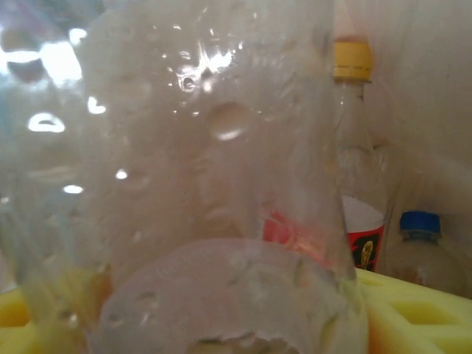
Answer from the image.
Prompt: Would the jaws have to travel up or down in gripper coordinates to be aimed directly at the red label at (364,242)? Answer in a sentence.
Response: Go down.

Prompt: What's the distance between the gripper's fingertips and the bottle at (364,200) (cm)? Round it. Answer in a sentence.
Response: The gap is 11 centimeters.

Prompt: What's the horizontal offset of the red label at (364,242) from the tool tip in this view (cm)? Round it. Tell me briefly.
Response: Best guess: 8 centimeters to the right.

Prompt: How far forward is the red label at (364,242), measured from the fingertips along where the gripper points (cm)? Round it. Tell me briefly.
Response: About 6 centimeters, forward only.

